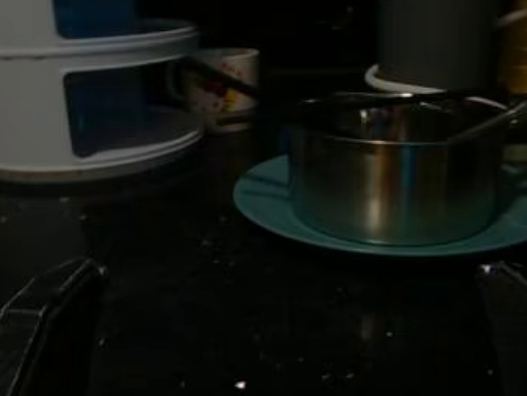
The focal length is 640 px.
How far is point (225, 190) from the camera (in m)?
0.498
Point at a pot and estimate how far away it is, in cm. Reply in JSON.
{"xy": [377, 177], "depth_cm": 38.0}
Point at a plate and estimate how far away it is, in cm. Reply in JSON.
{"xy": [526, 216], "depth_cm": 39.6}
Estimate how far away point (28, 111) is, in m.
0.512
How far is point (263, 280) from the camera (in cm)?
35.5
